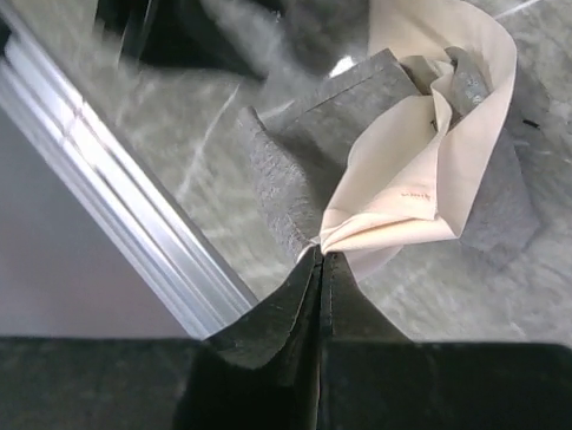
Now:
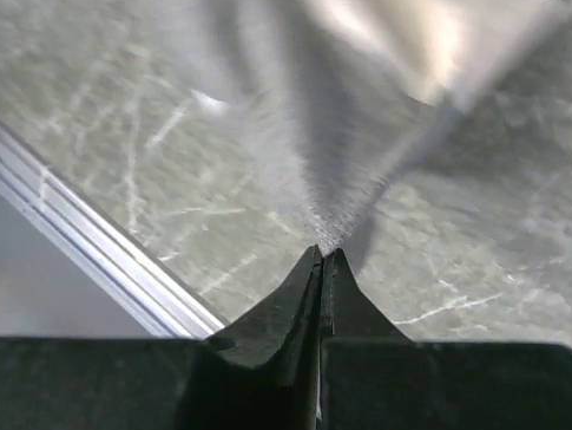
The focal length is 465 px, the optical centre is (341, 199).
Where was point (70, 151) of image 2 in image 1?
[128, 97]
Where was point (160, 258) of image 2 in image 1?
[205, 231]
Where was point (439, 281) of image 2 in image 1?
[510, 323]
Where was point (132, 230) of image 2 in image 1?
[180, 197]
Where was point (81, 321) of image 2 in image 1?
[67, 269]
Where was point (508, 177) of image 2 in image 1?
out of view
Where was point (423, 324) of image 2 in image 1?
hidden
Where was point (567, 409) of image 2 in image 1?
on the gripper
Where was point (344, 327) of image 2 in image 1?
on the gripper
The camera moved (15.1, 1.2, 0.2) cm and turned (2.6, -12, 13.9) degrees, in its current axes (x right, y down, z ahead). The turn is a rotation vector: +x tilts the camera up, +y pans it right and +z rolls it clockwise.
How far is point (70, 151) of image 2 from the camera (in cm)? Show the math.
In image 1: (128, 97)
Lens distortion: small
Without the rotation = (128, 97) rotated by (-2.6, 12, -13.9) degrees = (223, 164)
Parallax in x = 223 - 70 = 153 px
Pixels from centre = 223 - 341 = -118 px
Depth = (focal length * move right - pixels from centre * move ahead) / parallax = (465 * 15.1 - (-118) * 0.2) / 153 = (7021.5 - (-23.6)) / 153 = 7045.1 / 153 = 46.0 cm
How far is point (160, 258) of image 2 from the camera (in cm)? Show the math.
In image 1: (205, 231)
Lens distortion: small
Without the rotation = (205, 231) rotated by (-2.6, 12, -13.9) degrees = (318, 270)
Parallax in x = 318 - 160 = 158 px
Pixels from centre = 318 - 341 = -23 px
Depth = (focal length * move right - pixels from centre * move ahead) / parallax = (465 * 15.1 - (-23) * 0.2) / 158 = (7021.5 - (-4.6)) / 158 = 7026.1 / 158 = 44.5 cm
